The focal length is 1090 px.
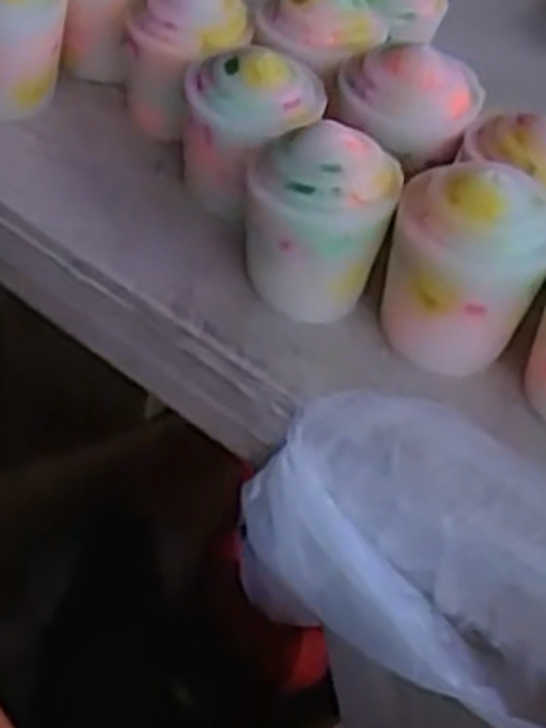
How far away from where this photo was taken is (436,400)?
0.411 metres

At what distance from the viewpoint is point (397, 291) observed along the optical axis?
401 millimetres

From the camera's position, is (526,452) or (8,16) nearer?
(526,452)

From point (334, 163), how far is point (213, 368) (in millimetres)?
92

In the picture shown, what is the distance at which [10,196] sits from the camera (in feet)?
1.500

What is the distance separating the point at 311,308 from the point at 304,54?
11.4cm

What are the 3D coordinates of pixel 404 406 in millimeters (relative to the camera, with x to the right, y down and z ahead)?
(48, 15, 407)

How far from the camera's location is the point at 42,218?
17.73 inches

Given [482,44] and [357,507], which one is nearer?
[357,507]

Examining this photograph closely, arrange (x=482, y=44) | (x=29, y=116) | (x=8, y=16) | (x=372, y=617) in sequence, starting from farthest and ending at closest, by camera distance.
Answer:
(x=482, y=44), (x=29, y=116), (x=8, y=16), (x=372, y=617)

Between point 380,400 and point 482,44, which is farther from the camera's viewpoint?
point 482,44

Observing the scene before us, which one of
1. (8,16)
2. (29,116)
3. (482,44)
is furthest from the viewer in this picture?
(482,44)

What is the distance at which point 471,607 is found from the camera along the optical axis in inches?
15.66

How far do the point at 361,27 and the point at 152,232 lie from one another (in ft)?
0.418

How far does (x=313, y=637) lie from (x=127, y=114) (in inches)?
16.63

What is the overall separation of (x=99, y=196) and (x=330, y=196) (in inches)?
4.91

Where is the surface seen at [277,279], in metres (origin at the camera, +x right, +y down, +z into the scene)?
(0.002, -0.032, 0.414)

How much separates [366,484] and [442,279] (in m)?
0.078

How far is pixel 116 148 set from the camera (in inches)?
19.33

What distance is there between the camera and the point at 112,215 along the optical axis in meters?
0.457

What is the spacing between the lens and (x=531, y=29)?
0.644 m

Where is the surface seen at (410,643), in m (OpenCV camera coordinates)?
(0.047, 0.095, 0.390)

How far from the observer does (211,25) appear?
0.453 m
